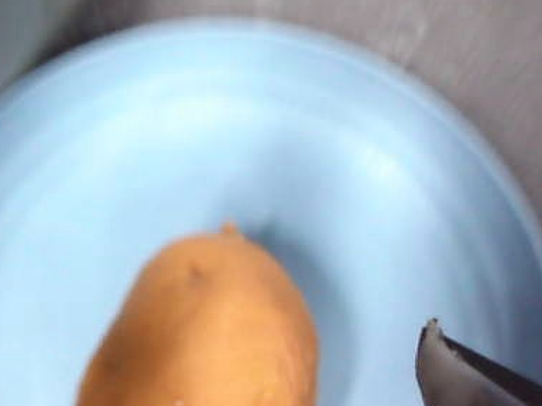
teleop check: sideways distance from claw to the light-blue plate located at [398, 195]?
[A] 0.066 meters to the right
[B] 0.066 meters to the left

A

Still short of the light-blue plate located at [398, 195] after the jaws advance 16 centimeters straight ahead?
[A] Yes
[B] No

B

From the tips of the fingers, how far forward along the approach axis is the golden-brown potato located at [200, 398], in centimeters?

0.7 centimeters

